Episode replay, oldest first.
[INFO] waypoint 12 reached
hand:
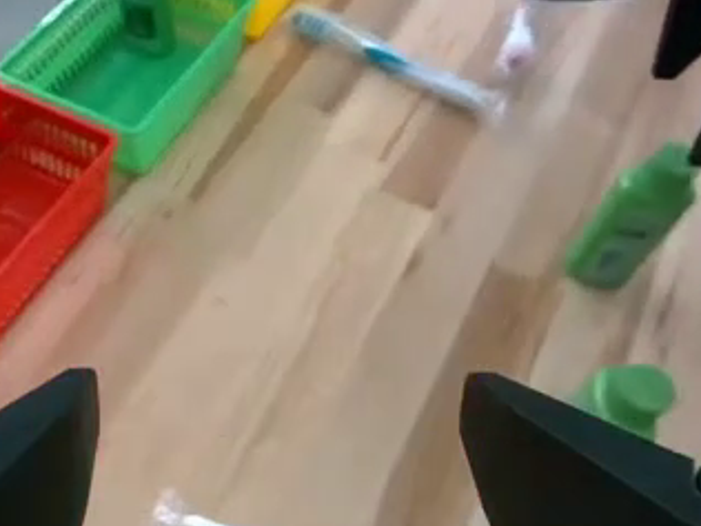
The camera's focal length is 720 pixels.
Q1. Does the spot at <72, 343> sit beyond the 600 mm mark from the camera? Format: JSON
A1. {"value": false}

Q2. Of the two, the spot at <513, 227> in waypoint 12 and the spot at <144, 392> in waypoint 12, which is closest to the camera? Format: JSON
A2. {"value": "spot at <144, 392> in waypoint 12"}

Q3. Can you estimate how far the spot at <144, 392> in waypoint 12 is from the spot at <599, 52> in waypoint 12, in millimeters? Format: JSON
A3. {"value_mm": 420}

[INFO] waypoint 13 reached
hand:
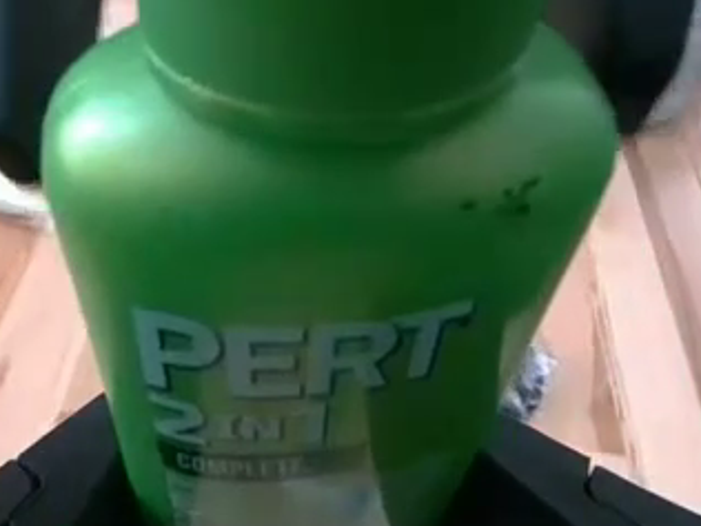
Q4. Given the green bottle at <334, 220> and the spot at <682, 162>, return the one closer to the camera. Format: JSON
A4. {"value": "green bottle at <334, 220>"}

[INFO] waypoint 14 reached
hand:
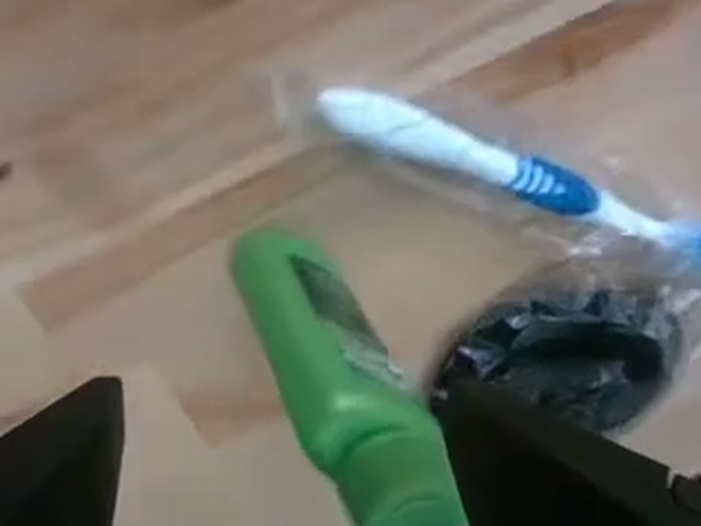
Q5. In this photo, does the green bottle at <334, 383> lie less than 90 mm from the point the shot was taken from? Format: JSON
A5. {"value": false}

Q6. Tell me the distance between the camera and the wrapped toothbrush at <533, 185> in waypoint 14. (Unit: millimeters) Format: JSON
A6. {"value_mm": 218}

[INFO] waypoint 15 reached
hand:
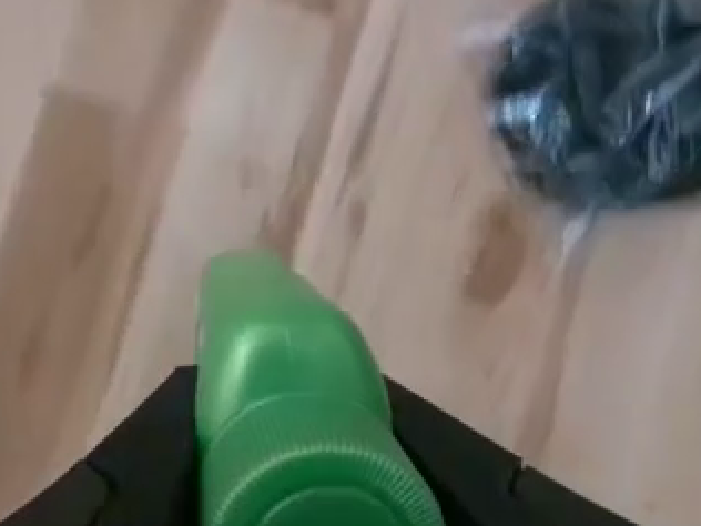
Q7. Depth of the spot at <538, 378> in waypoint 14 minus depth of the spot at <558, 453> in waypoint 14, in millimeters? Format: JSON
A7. {"value_mm": 174}

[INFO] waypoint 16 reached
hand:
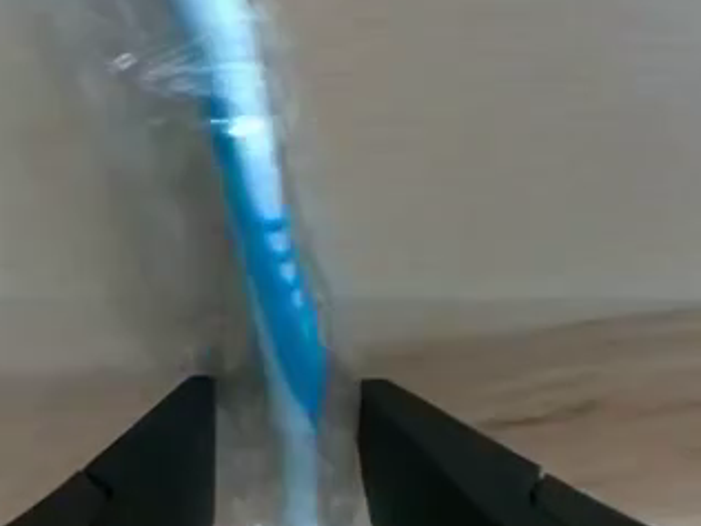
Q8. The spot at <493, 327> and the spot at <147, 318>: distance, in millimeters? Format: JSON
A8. {"value_mm": 50}

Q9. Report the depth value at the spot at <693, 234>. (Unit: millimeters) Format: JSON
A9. {"value_mm": 106}

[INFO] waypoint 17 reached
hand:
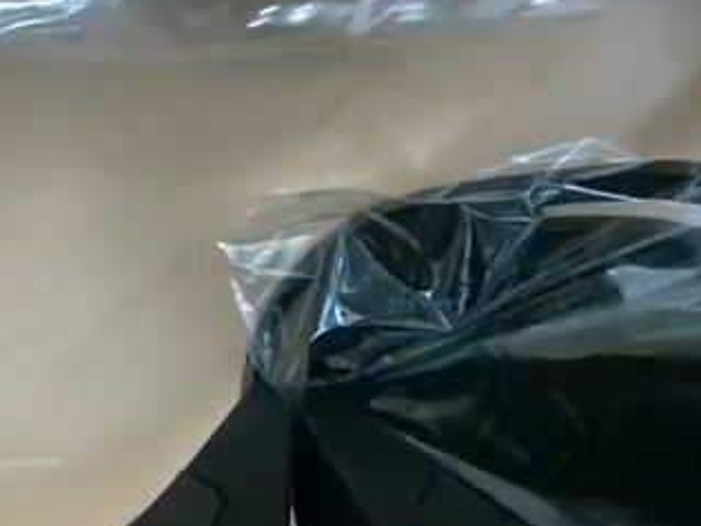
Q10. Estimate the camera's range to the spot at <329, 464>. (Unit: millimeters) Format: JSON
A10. {"value_mm": 76}

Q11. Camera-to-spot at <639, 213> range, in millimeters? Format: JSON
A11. {"value_mm": 98}

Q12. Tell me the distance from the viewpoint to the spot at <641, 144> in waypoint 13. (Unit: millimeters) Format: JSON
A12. {"value_mm": 536}

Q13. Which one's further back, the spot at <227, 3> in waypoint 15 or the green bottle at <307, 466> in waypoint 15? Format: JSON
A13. {"value": "spot at <227, 3> in waypoint 15"}

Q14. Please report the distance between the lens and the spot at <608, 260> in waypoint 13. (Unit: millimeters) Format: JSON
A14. {"value_mm": 451}

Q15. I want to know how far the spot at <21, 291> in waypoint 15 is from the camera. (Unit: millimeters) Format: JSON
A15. {"value_mm": 203}

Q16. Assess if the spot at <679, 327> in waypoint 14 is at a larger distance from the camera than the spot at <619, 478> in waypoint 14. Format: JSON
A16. {"value": true}

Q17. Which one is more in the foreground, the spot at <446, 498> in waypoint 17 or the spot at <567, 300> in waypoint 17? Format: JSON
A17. {"value": "spot at <446, 498> in waypoint 17"}

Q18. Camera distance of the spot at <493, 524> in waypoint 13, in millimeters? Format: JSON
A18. {"value_mm": 80}

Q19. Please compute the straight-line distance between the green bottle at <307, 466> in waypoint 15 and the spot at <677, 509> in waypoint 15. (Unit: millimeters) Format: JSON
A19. {"value_mm": 241}

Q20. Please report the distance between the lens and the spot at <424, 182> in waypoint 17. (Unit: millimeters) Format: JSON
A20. {"value_mm": 86}

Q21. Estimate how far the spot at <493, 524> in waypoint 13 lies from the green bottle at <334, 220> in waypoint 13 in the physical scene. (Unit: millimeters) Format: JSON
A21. {"value_mm": 47}

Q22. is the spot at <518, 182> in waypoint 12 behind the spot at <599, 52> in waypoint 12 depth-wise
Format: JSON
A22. {"value": false}

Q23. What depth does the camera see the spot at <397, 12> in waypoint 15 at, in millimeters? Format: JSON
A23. {"value_mm": 242}

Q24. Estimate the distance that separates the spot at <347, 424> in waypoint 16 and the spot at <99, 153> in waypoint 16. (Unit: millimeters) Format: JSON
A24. {"value_mm": 55}

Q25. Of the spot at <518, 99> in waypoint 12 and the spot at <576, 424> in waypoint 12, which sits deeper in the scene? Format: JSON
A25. {"value": "spot at <518, 99> in waypoint 12"}

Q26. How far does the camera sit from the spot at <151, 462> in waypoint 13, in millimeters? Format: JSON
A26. {"value_mm": 68}

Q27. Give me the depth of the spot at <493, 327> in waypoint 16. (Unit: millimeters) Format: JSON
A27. {"value_mm": 109}

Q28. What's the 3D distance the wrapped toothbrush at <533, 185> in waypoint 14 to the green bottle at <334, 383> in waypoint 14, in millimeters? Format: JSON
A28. {"value_mm": 99}

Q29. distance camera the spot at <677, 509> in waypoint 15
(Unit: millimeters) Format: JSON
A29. {"value_mm": 262}

